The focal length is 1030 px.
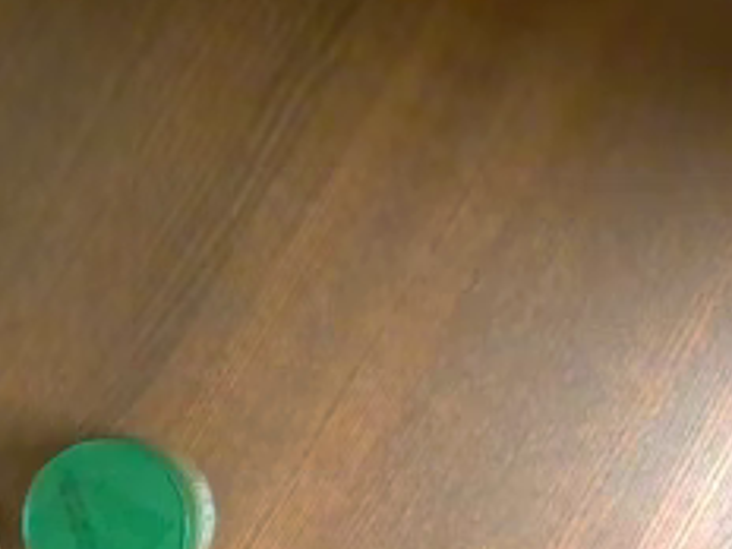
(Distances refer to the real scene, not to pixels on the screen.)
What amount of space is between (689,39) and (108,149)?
0.27m

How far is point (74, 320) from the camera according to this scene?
47.6 centimetres

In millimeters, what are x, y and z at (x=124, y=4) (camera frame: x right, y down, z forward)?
(-120, -135, 504)

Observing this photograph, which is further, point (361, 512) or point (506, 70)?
point (506, 70)

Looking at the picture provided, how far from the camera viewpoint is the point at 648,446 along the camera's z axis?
471 millimetres

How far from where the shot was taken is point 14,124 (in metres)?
0.49

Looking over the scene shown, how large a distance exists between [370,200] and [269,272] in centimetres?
5.7

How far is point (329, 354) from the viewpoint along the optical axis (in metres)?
0.48

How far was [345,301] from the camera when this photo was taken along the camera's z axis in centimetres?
48.0

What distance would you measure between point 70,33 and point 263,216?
0.449 feet

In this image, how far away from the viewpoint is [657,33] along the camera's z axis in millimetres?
504

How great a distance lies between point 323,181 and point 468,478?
0.15 meters

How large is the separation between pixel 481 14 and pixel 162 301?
0.20 metres

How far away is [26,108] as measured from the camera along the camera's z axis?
1.621 feet

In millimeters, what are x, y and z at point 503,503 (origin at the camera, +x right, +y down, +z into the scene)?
(57, 100, 466)

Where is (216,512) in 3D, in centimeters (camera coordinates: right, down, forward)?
(-6.8, 10.9, 46.2)

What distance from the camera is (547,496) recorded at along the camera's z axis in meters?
0.47

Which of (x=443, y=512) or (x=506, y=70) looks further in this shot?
(x=506, y=70)

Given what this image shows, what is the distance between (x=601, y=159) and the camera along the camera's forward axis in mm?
494

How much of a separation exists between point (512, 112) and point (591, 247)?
0.232ft

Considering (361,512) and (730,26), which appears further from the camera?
(730,26)
